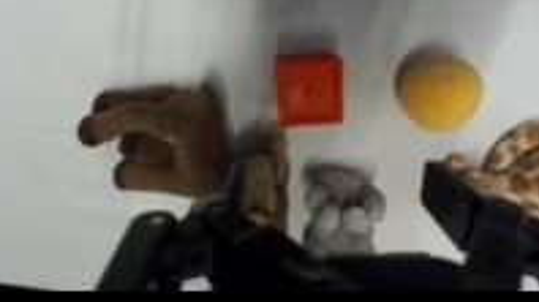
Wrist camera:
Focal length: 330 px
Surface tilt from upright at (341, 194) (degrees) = 47°
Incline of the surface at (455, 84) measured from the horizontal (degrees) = 19°
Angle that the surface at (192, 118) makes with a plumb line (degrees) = 70°
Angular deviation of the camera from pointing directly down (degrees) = 24°
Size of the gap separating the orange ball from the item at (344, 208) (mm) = 72 millimetres
